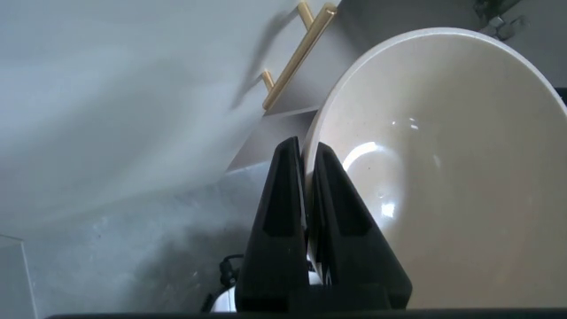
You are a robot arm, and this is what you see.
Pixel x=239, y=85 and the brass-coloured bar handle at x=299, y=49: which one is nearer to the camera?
the brass-coloured bar handle at x=299, y=49

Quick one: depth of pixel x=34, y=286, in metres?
approx. 0.606 m

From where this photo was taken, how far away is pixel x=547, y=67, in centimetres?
approx. 43.4 cm

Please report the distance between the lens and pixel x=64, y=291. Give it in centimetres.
approx. 62.4 cm

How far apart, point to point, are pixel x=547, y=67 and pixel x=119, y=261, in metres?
approx. 0.911 m

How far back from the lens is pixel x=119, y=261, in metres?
approx. 0.681 m

